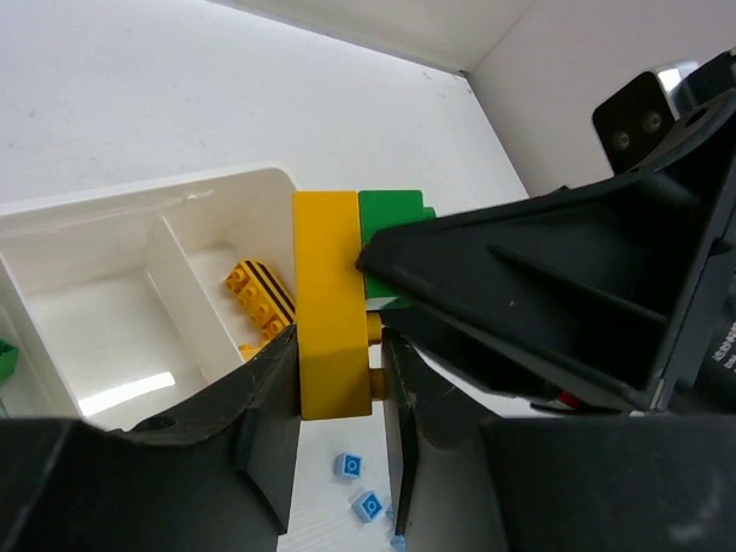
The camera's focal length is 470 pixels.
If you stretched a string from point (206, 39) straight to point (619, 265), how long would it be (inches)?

Approximately 19 in.

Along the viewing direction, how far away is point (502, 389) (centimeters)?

Approximately 18 cm.

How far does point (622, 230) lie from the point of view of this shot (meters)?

Approximately 0.14 m.

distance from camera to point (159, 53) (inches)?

Approximately 18 in.

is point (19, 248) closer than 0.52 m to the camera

Yes.

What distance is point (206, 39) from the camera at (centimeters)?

Approximately 49 cm.

